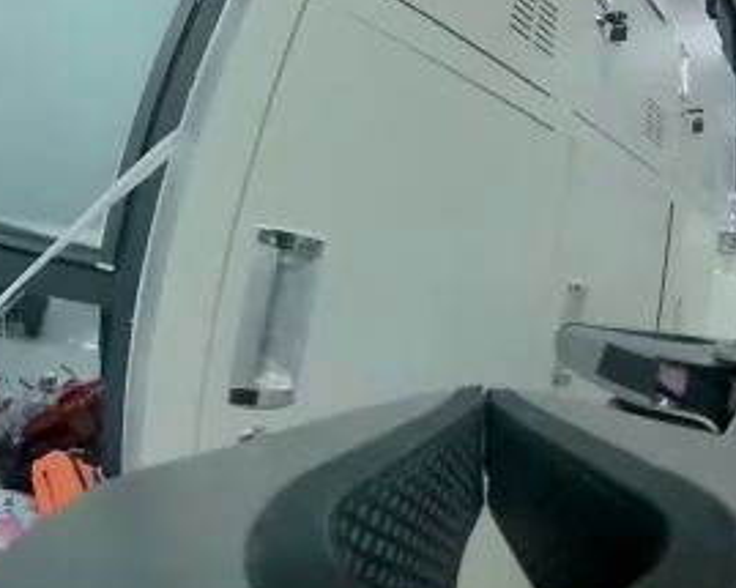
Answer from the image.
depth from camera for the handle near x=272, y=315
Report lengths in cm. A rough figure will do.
About 26 cm
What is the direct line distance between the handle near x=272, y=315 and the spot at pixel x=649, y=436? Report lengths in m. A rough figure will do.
About 0.21 m
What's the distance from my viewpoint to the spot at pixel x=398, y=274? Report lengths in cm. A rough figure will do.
About 29 cm
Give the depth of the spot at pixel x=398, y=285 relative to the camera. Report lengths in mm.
About 294 mm
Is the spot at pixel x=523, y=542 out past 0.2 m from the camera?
No
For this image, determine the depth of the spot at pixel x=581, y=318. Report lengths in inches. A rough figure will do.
About 16 in
